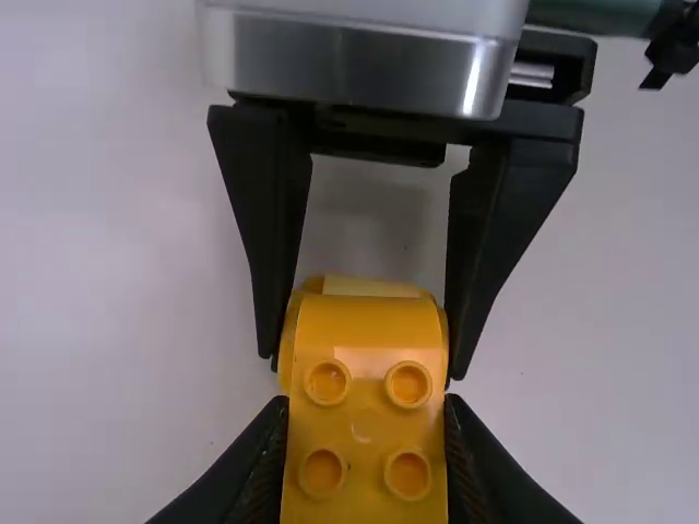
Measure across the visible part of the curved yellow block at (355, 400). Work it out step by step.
Physical size ≈ 3.3 cm
Edges: (288, 400), (443, 400)
Apparent size = 443 − 288 = 155 px
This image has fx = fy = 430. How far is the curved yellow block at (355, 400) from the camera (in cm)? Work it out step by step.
Distance from the camera = focal length × physical size / apparent size = 430 × 3.3 / 155 = 9.2 cm
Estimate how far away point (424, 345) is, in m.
0.095
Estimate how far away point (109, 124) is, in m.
0.201
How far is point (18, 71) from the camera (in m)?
0.209
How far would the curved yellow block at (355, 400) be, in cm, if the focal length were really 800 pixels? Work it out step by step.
Distance from the camera = focal length × physical size / apparent size = 800 × 3.3 / 155 = 17.0 cm
